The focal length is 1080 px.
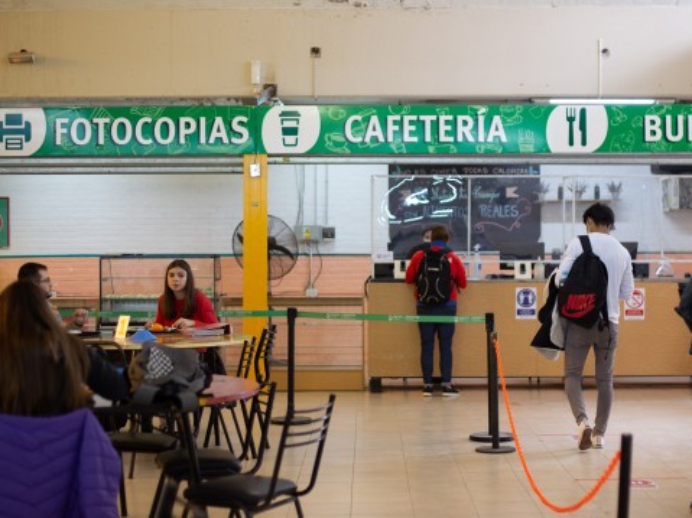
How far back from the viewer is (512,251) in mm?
10938

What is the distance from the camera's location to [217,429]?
6.98m

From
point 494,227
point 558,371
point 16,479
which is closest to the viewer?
point 16,479

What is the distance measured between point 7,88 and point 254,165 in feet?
8.98

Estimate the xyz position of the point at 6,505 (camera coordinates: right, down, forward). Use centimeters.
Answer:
(-104, 76, 335)

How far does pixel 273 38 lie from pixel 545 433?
5.26 metres

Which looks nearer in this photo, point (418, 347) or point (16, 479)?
point (16, 479)

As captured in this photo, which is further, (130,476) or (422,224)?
(422,224)

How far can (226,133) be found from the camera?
35.2 feet

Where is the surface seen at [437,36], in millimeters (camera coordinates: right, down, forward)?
(936, -2289, 11129)

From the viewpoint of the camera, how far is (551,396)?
1008 centimetres

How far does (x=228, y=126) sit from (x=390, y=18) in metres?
2.03

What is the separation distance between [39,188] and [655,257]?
7.42 meters

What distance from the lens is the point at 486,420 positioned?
857 cm

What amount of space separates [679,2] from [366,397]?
17.4ft

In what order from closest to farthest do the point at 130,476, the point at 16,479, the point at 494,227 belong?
the point at 16,479
the point at 130,476
the point at 494,227

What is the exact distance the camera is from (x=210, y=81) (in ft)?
36.5

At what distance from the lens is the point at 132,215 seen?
13465mm

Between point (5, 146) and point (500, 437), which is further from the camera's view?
point (5, 146)

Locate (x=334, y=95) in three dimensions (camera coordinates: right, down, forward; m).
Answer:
(-0.12, -1.66, 11.07)

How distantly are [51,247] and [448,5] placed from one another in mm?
5744

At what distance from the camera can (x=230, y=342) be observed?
21.6ft

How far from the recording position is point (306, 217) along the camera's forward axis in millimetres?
13503
